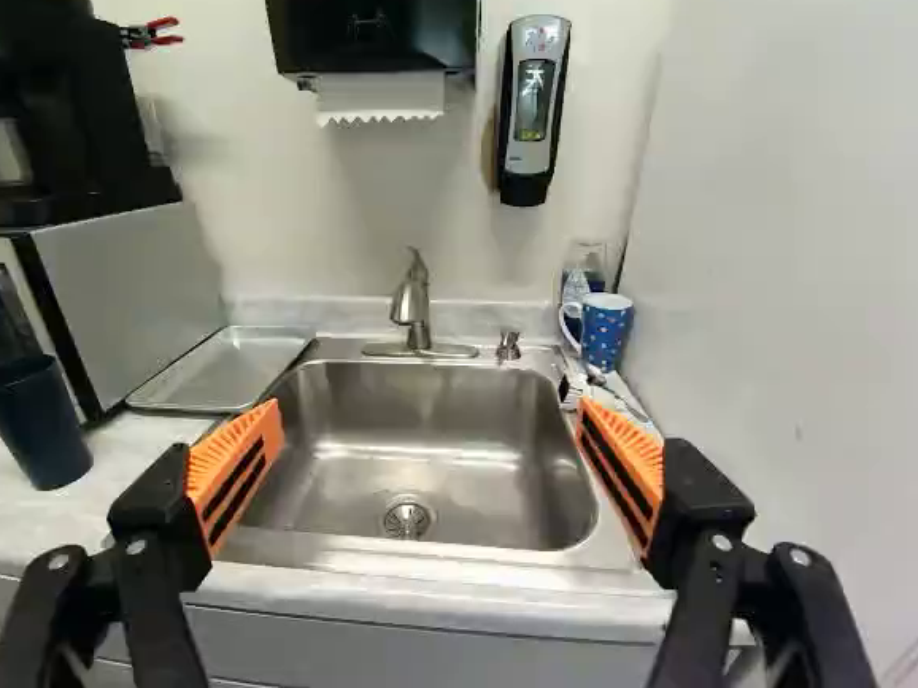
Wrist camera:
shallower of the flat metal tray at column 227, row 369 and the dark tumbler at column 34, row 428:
dark tumbler
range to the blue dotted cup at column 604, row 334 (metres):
0.722
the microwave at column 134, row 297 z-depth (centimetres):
65.6
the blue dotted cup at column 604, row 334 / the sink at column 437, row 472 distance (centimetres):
43.5
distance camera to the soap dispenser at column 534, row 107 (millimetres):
648
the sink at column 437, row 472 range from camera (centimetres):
78.9
